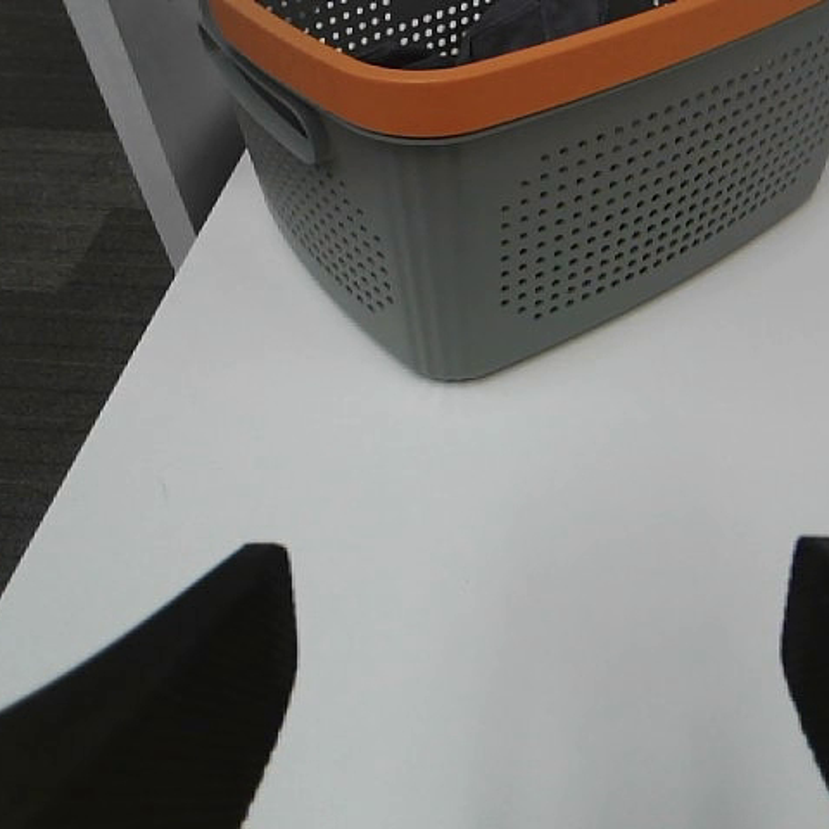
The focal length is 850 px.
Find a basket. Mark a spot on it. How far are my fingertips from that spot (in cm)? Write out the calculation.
Where the fingertips would meet: at (536, 600), depth ≈ 12.1 cm
Basket: at (484, 208), depth ≈ 37.9 cm
Ahead = object depth - fingertip depth = 37.9 - 12.1 = 25.8 cm
Right of the fingertips ≈ -2.3 cm
Down from the fingertips ≈ -10.7 cm
Distance = √(ahead² + right² + down²) = √(25.8² + (-2.3)² + (-10.7)²) = 28.0 cm
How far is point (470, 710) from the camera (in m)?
0.36
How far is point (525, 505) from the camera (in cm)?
42.4
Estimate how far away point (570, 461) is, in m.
0.44
